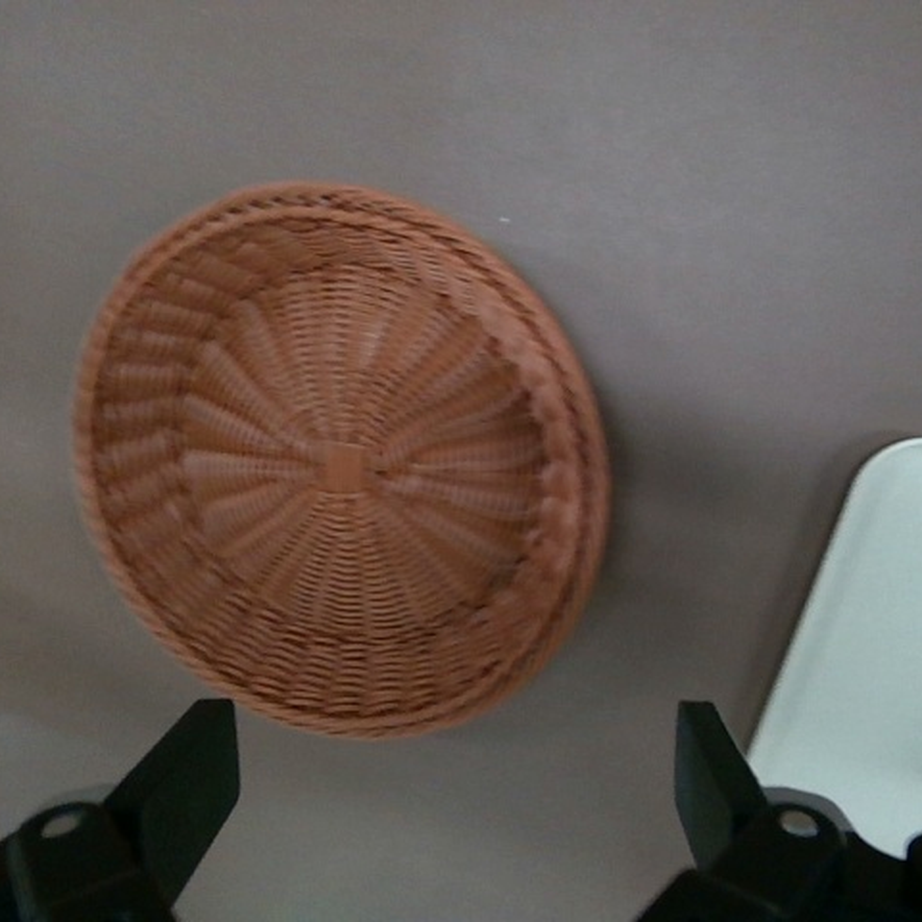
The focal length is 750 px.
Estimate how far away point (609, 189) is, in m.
0.374
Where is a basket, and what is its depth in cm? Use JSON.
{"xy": [344, 479], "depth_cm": 42.5}
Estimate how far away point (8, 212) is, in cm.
43.9
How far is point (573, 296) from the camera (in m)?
0.389
